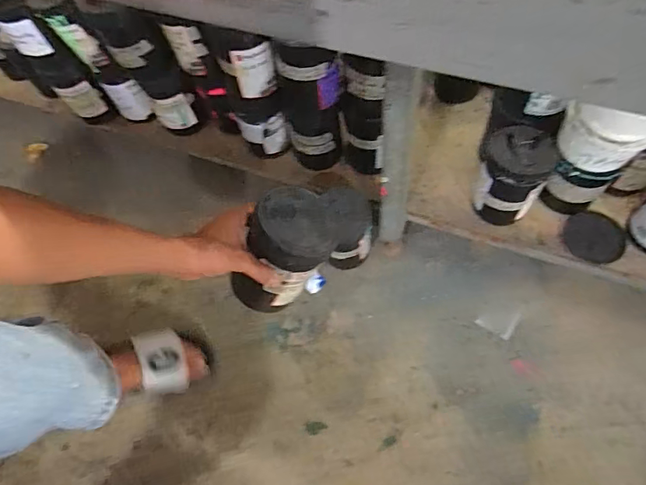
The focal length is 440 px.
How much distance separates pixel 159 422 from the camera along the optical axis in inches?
33.03

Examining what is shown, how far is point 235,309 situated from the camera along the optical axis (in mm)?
951

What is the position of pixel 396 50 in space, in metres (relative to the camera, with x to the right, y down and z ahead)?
(0.034, -0.088, 0.204)

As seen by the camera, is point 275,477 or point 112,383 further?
point 275,477

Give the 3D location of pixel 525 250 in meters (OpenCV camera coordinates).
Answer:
(0.371, 0.016, 0.816)

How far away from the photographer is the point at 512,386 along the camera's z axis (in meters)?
0.81

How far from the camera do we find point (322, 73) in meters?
0.69

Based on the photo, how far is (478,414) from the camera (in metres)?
0.80

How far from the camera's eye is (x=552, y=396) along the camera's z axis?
2.614 feet

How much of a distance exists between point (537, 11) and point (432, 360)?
0.77 m

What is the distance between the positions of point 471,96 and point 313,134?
0.36m

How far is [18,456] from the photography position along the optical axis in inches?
32.92

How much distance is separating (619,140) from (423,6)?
1.864 ft

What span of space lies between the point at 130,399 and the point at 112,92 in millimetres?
628

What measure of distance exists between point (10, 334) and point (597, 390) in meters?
0.89

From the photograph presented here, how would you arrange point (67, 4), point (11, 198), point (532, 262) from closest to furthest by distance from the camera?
point (11, 198) < point (67, 4) < point (532, 262)

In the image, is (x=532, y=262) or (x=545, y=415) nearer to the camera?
(x=545, y=415)

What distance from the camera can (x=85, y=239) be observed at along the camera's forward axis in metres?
0.43

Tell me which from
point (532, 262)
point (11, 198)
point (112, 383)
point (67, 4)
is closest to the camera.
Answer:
point (11, 198)

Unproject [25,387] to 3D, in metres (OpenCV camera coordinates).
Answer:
(-0.258, 0.126, 0.384)

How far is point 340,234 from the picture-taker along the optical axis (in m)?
0.85

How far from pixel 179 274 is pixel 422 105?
0.67 meters

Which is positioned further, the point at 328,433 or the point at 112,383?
the point at 328,433
